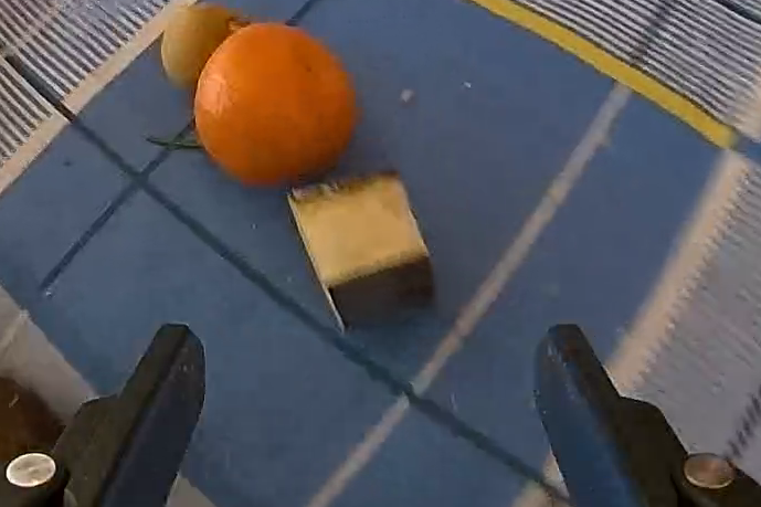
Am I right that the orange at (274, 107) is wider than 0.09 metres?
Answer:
no
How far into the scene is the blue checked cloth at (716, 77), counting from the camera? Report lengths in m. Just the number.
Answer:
0.186
